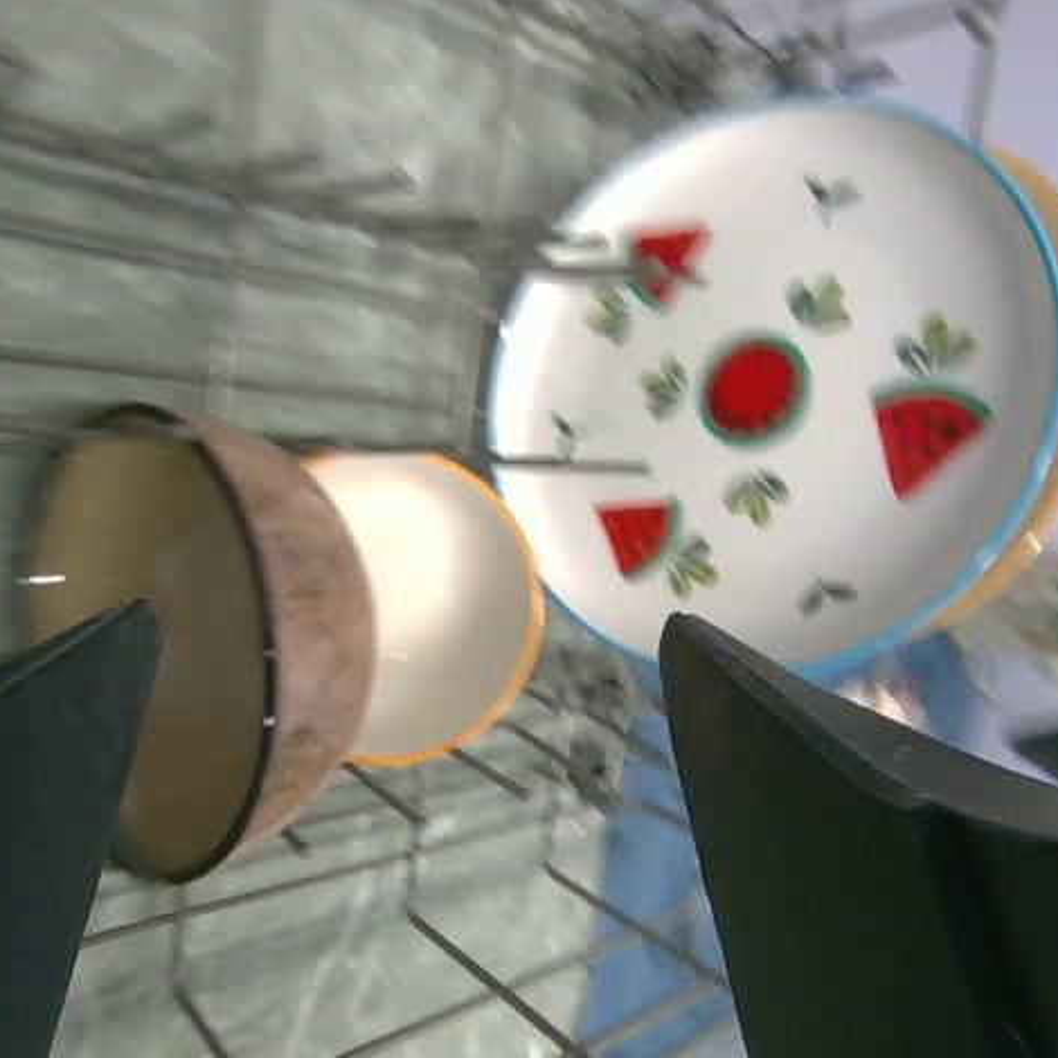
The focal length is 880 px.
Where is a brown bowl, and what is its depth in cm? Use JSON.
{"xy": [296, 674], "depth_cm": 20.9}
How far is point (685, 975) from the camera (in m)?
0.61
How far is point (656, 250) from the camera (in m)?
0.35
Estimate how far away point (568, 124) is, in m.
0.43
